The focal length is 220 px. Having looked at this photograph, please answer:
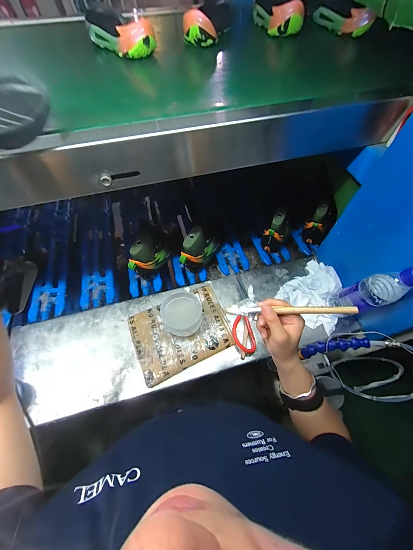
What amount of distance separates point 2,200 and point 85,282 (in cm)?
37.0

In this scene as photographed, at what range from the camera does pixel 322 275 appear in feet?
2.027

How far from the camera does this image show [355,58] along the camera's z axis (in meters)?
0.547

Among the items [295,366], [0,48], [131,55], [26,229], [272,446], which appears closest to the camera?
[272,446]

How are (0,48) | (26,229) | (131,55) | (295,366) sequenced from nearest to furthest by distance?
(295,366) → (131,55) → (0,48) → (26,229)

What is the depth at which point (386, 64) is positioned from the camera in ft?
1.702

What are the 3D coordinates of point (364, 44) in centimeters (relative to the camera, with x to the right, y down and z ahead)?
(37.8, -55.3, 52.5)

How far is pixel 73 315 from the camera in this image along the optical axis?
0.589 m

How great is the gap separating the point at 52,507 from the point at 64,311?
0.525 meters

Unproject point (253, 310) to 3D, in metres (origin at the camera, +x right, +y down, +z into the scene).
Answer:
(0.076, 0.056, 0.351)

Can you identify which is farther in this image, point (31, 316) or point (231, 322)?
point (31, 316)

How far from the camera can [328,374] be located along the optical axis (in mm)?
583

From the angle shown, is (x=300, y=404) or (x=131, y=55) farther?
(x=131, y=55)

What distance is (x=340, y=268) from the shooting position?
2.017 feet

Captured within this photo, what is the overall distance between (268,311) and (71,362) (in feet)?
1.602

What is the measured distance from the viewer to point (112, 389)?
494 millimetres

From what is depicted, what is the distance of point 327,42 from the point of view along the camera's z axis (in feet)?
1.928

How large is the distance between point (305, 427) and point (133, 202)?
84.9 cm

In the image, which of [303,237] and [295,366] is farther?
[303,237]

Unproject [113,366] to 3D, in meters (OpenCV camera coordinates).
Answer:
(-0.221, 0.217, 0.520)

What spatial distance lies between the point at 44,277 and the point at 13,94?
535 millimetres

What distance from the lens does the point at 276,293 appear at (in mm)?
619

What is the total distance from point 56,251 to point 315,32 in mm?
1014
